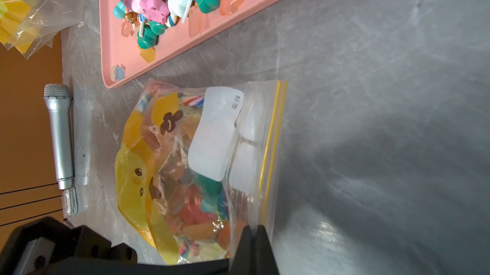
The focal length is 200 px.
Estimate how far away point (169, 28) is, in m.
0.204
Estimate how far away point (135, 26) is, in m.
0.243
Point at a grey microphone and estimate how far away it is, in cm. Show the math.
Location: (58, 98)
Endpoints: (55, 84), (72, 186)
Size in pixels = √((72 - 55)² + (186 - 84)²) = 103 px
Real size ≈ 23.1 cm
Distance from the camera = focal length · real size / size in pixels = 200 · 23.1 / 103 = 44.9 cm
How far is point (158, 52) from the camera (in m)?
0.218
